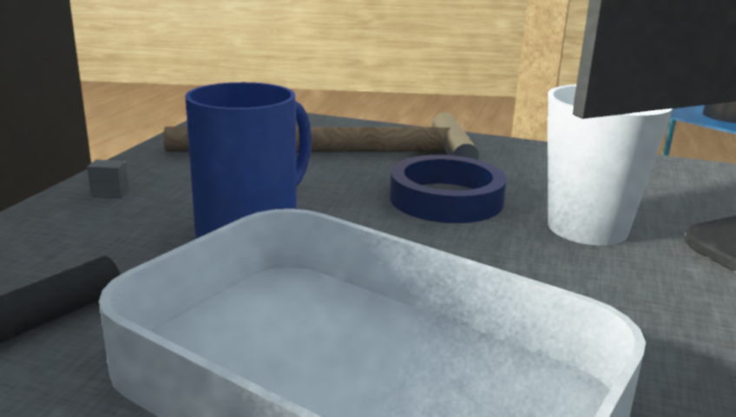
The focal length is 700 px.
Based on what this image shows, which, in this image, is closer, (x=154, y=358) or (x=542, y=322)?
(x=154, y=358)

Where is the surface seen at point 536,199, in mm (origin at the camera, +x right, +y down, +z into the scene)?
(148, -8, 618)

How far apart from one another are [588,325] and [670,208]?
283 millimetres

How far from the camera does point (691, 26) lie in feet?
1.163

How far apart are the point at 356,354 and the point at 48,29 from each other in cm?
69.3

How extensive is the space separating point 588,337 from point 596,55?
148 millimetres

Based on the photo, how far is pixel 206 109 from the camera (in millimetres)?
462

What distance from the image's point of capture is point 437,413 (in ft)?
1.144

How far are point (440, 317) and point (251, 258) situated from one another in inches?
5.15

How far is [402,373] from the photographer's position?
0.377 m

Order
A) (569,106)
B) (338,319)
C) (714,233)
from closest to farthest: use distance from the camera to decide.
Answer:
(338,319)
(569,106)
(714,233)

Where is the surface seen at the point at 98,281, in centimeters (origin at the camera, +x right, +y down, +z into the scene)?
(-16.3, 4.4, 42.7)

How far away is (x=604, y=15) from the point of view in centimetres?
32.8

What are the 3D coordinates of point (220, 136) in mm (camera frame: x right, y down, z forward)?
(-97, -47, 465)

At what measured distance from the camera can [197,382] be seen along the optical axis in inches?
12.42

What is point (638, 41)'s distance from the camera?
0.343 m

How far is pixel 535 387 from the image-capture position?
37.0 centimetres

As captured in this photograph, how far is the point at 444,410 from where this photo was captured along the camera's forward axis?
0.351 meters

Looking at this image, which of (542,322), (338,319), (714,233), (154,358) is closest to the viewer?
(154,358)

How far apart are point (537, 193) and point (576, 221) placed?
0.102 metres

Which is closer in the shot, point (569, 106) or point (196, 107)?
point (196, 107)

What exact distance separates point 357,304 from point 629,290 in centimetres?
18.6

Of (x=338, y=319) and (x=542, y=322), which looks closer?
(x=542, y=322)
